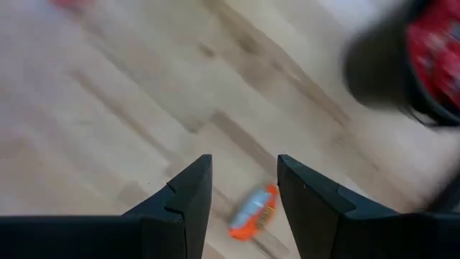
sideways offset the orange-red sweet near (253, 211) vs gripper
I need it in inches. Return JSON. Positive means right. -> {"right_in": 0.7}
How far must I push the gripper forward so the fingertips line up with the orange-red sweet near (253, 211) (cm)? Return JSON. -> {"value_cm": 12.1}
